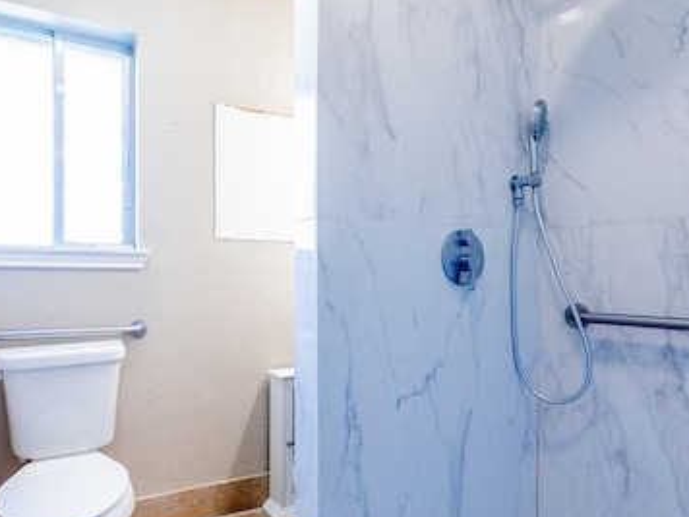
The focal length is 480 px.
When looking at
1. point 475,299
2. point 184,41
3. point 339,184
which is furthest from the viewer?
point 184,41

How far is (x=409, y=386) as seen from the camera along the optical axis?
1307 millimetres

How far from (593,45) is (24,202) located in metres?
2.07

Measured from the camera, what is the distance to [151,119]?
199 centimetres

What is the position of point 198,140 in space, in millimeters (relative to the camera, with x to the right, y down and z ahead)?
(-634, -495, 2093)

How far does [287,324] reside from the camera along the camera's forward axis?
7.49ft

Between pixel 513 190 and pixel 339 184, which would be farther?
pixel 513 190

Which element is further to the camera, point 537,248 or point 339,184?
point 537,248

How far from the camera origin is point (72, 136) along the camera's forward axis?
1.99 metres

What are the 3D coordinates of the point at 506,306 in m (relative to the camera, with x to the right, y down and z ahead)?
(0.49, 0.16, 1.52)

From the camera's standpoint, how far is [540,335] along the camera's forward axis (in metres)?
1.59

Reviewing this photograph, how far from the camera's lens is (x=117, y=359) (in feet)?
5.55

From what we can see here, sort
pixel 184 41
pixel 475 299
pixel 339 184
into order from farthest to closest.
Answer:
pixel 184 41 > pixel 475 299 > pixel 339 184

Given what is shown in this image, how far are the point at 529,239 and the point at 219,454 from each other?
1.54m

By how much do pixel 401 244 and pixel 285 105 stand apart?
50.6 inches

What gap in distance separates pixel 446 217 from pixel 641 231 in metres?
0.51

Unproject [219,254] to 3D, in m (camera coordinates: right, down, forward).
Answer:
(-0.56, -0.01, 2.12)

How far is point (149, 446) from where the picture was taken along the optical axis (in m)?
1.90

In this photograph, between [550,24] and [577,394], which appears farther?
[550,24]

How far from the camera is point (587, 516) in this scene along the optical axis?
4.65ft

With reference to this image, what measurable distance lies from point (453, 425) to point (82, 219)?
1658mm

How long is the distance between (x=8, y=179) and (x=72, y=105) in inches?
15.7

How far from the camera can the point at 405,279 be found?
132 cm
